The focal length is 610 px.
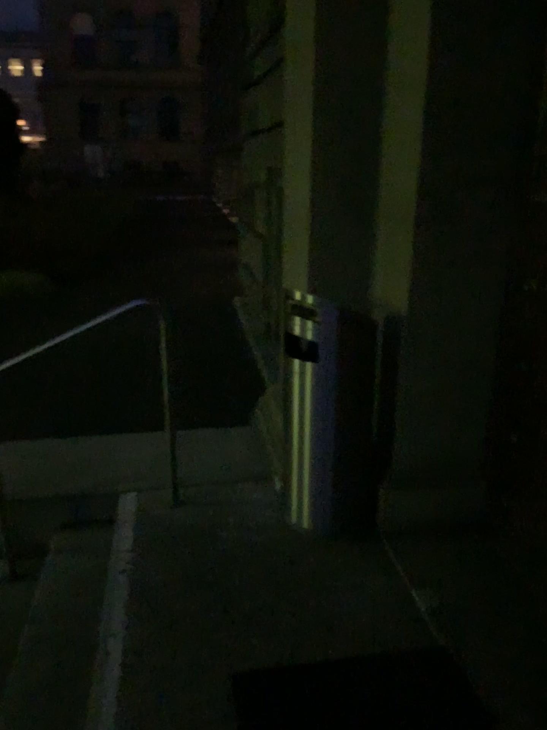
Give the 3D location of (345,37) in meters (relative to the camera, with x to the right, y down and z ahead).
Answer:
(0.29, -1.30, 2.48)

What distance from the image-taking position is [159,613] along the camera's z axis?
84.2 inches

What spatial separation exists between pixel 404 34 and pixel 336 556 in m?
1.97

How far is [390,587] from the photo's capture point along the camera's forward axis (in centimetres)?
226

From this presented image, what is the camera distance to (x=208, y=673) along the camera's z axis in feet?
6.22

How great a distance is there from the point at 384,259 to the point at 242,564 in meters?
1.37

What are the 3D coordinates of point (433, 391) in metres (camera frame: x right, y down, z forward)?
(0.66, 0.14, 2.50)

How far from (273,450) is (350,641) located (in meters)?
1.25

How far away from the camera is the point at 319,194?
263 cm

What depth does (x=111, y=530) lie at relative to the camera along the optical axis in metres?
2.82

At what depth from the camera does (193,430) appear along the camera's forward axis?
3.57 meters

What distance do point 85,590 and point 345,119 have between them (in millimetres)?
2214

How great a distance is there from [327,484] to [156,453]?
115 centimetres

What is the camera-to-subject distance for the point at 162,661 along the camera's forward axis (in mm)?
1937

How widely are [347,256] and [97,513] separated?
1689 millimetres

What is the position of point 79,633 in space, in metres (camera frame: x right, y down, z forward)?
(-0.71, 1.02, 2.26)

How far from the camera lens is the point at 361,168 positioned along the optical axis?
2.65 meters

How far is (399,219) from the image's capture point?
2357 millimetres
